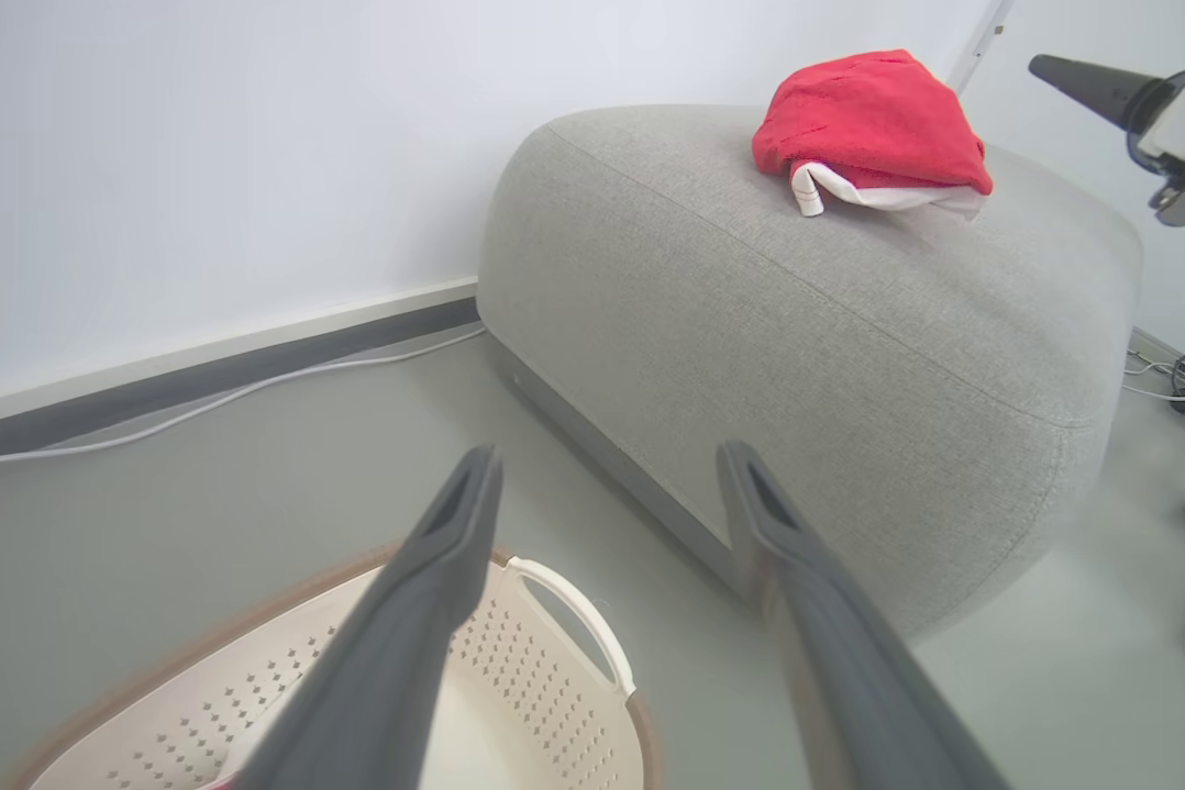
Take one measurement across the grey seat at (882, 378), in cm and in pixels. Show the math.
Actual size ≈ 54.9 cm
Edges: (479, 306), (1110, 419)
Apparent size = √((1110 - 479)² + (419 - 306)²) = 641 px
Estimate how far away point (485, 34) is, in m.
0.553
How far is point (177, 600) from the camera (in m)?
0.413
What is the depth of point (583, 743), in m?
0.336
